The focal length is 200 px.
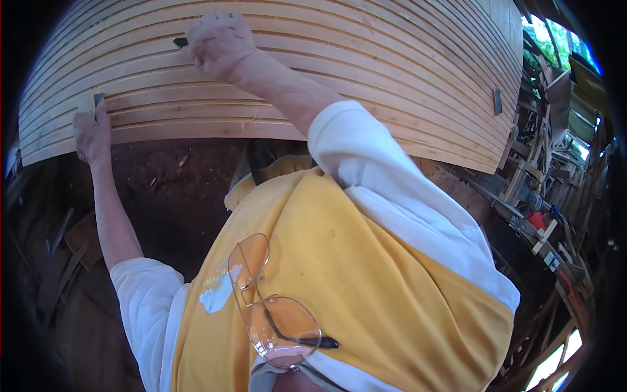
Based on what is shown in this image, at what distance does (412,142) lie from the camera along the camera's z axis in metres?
0.465

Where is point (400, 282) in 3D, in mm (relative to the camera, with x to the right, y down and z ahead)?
(60, 59, 121)

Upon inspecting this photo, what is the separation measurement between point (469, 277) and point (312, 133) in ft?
0.759

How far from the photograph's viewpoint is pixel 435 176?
67.83 inches

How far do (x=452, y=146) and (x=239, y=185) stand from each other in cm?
65.5

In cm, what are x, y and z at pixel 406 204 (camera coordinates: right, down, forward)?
(8.8, 0.8, 17.8)

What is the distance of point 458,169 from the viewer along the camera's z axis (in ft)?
4.284

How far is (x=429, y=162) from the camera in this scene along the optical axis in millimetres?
1689

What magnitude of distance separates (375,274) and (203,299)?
18.3cm

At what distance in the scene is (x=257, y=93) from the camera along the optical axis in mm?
237

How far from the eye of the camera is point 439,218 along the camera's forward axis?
0.531 ft

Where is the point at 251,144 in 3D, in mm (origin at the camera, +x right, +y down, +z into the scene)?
(-221, -183, 664)

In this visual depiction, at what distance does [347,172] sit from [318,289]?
0.518ft

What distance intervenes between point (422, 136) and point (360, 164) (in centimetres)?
34.8

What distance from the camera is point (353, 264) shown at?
14.0 cm

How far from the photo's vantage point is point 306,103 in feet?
0.774

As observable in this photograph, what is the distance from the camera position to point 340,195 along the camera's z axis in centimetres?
19.4
